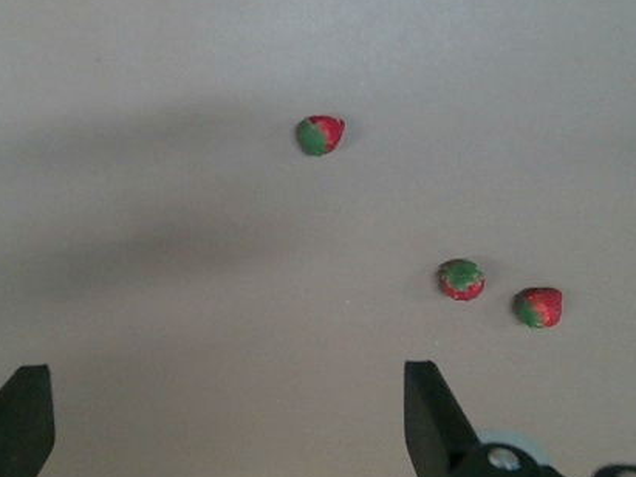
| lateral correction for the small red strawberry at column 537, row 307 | Right. |
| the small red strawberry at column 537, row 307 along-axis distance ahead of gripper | 31 centimeters. |
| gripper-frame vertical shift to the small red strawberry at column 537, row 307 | Down by 10 centimeters. |
